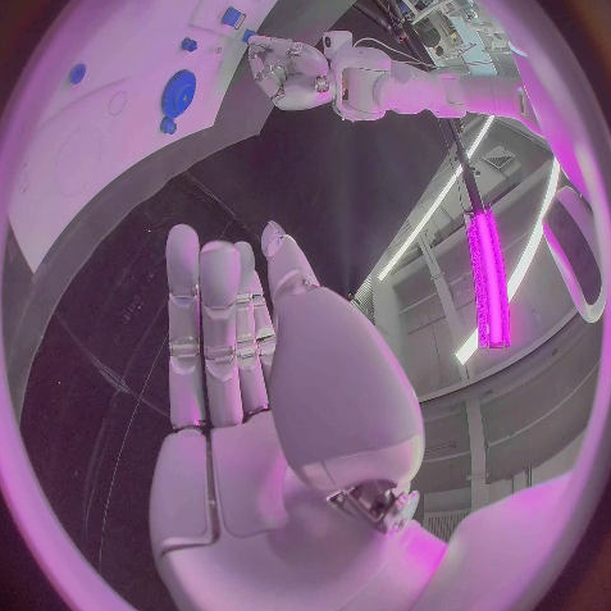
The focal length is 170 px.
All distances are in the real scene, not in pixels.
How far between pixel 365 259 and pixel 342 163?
647 millimetres

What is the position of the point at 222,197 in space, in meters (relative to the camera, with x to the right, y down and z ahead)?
(-0.511, -0.534, 0.915)

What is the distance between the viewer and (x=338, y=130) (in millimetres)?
814

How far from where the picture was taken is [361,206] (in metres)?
1.108

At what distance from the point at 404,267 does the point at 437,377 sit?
1676 millimetres

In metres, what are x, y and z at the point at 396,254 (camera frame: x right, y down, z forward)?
(1.366, -0.613, 2.354)

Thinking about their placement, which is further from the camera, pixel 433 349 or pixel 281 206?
pixel 433 349

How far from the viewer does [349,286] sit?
4.871 ft

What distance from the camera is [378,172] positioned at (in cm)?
98.3

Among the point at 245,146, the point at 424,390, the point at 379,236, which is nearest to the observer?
the point at 245,146

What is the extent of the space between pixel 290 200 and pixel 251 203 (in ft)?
0.796

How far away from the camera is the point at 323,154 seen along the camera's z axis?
2.907 ft

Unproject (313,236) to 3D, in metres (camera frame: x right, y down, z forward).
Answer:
(0.055, -0.389, 1.178)

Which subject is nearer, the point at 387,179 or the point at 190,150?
the point at 190,150

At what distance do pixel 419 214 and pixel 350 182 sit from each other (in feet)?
8.498

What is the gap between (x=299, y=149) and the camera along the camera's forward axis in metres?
0.852

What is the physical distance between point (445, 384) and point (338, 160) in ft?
8.324

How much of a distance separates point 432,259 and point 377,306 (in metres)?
1.049

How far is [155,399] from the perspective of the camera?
19.23 inches

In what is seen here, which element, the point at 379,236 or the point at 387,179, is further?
the point at 379,236

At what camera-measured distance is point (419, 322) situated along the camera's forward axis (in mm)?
2483

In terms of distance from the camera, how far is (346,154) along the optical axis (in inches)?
35.52

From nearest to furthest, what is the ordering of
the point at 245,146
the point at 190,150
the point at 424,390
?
1. the point at 190,150
2. the point at 245,146
3. the point at 424,390
